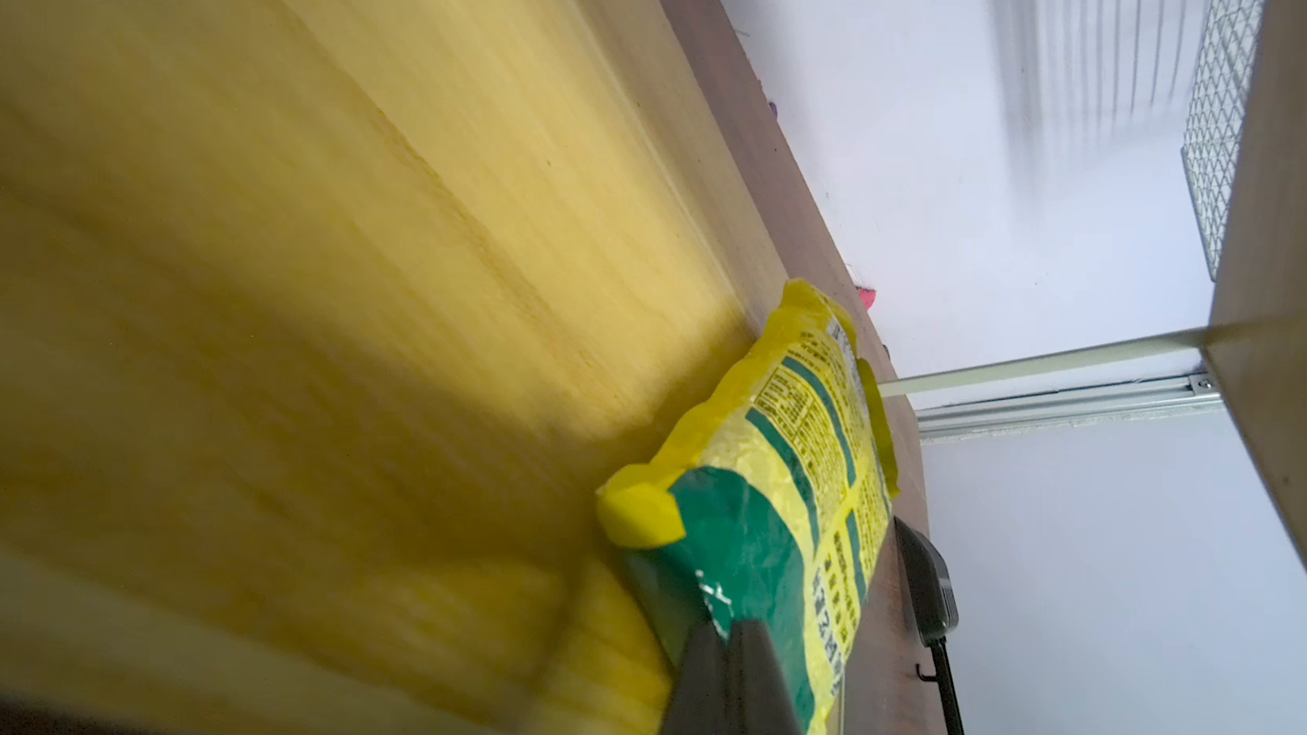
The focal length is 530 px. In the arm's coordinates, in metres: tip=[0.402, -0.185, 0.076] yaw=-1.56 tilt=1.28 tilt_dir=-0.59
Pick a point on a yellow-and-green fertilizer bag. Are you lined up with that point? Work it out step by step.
Yellow-and-green fertilizer bag: pixel (746, 523)
Spot straight below the gripper: (595, 646)
Offset right in the picture: about 0.016 m
Offset up in the picture: about 0.022 m
Picture right, in the arm's axes = (cos(yaw), sin(yaw)) = (cos(-1.56), sin(-1.56)) = (0.011, -1.000)
Picture up, in the arm's axes = (-sin(yaw), cos(yaw)) = (1.000, 0.011)
Move = offset right * picture right + offset up * picture up = 0.016 * (0.011, -1.000) + 0.022 * (1.000, 0.011) = (0.022, -0.016) m
Target = tip + move = (0.402, -0.185) + (0.022, -0.016) = (0.424, -0.201) m
Distance to move = sqrt(0.022^2 + (-0.016)^2) = 0.027 m
Lined up (within 0.02 m)? 0.027 >= 0.02, so no
